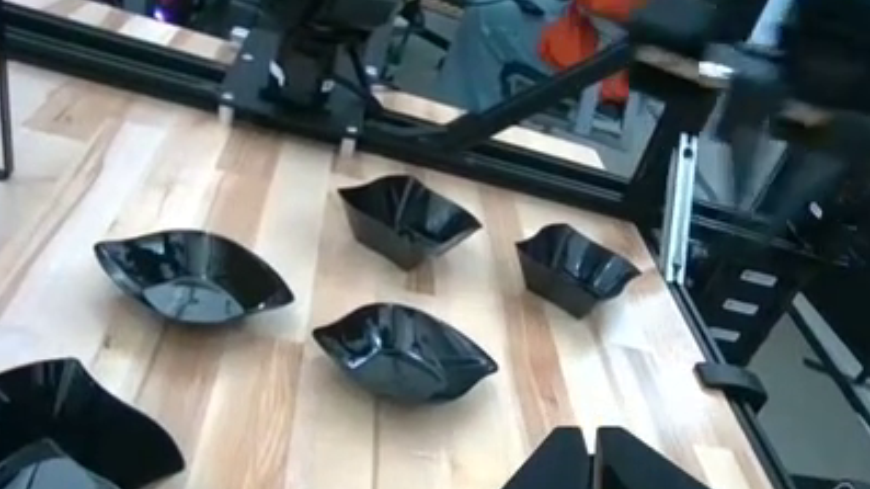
> Given that the glossy black teardrop-shaped mini plate @ (x=14, y=463) won't move, must the glossy black teardrop plate @ (x=415, y=362) go left or right to reach it?
left
> Down or up: in the picture, where is the glossy black teardrop plate @ (x=415, y=362) compared with the glossy black teardrop-shaped mini plate @ (x=14, y=463)?
up
